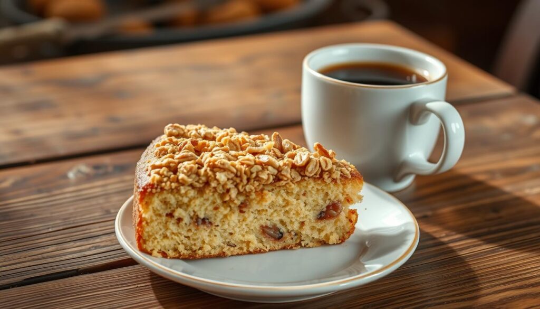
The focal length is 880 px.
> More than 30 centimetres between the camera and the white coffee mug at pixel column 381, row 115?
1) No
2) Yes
2) Yes
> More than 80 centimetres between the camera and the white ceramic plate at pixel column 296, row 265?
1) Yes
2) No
2) No
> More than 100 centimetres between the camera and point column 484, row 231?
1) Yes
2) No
2) No
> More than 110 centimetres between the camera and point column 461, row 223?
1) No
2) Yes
1) No
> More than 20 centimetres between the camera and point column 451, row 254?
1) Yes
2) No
1) Yes
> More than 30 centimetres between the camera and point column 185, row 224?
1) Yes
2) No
1) Yes
